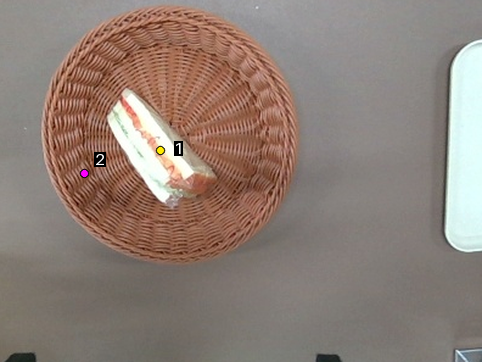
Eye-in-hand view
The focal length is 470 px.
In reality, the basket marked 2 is 29 cm wide.
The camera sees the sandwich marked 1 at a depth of 50 cm.
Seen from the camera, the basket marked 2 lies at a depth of 58 cm.
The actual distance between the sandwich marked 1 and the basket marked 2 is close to 14 cm.
